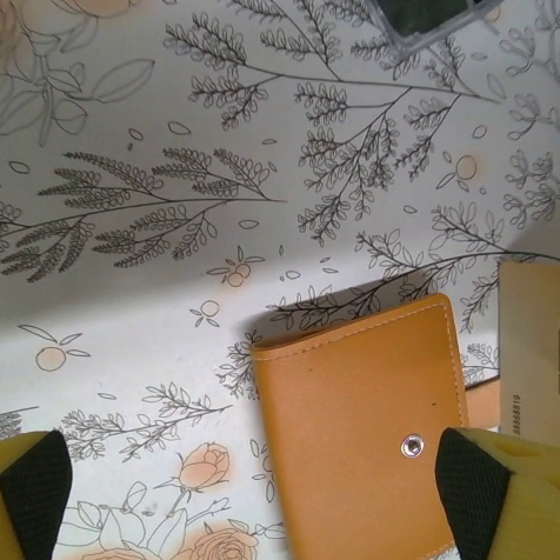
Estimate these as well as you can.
1. How far left or right should I steer the arm to line up with the card located at (558, 353) (cm)?
right 11.3
2. Determine if the end effector, advanced 10 centimetres along its pointing direction, would still be short of the card located at (558, 353).
no
